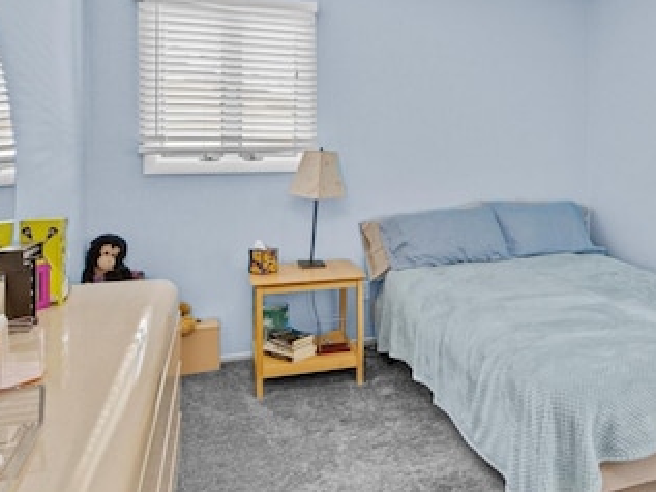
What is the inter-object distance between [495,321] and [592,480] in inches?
31.8

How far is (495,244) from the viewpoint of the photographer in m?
3.71

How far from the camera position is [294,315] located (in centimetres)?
392

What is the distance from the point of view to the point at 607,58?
12.8 ft

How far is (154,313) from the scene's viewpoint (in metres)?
2.04

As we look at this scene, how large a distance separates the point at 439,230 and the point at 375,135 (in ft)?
2.46

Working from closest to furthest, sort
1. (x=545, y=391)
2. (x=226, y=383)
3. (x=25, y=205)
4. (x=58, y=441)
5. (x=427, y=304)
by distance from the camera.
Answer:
(x=58, y=441)
(x=545, y=391)
(x=25, y=205)
(x=427, y=304)
(x=226, y=383)

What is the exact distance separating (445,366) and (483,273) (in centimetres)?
83

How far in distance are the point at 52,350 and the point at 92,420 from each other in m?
0.53

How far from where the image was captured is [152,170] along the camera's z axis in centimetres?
368

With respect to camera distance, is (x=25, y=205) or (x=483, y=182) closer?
(x=25, y=205)

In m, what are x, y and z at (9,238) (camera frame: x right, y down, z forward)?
(-0.89, -0.03, 1.97)

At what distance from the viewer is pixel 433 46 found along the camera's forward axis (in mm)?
3889

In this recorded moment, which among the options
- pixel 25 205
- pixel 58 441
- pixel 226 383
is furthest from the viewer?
pixel 226 383

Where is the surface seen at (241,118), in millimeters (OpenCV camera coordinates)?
(-487, -763, 3726)

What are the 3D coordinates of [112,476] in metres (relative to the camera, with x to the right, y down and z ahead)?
(-0.30, 0.34, 1.01)

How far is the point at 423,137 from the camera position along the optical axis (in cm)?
395

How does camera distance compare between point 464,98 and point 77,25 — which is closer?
point 77,25

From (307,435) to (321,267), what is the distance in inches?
41.1

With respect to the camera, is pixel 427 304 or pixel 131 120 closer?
pixel 427 304

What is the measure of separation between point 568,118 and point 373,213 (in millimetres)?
1625

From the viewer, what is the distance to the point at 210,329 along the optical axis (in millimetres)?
3683

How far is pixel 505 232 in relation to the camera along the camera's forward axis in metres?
3.84
